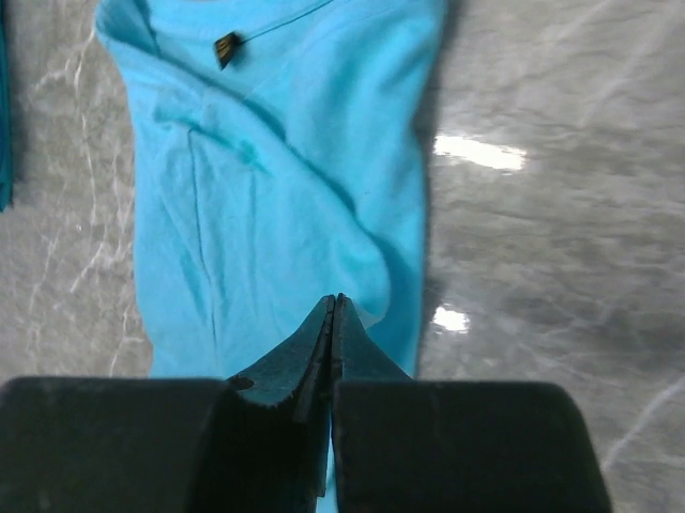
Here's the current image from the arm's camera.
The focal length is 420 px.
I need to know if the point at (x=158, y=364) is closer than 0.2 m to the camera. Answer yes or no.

No

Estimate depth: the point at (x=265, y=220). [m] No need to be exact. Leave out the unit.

0.22

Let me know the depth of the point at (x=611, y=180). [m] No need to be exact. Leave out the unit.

0.15

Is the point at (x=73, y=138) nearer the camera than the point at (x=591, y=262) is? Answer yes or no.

No

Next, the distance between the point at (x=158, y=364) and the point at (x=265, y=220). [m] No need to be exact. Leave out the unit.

0.16

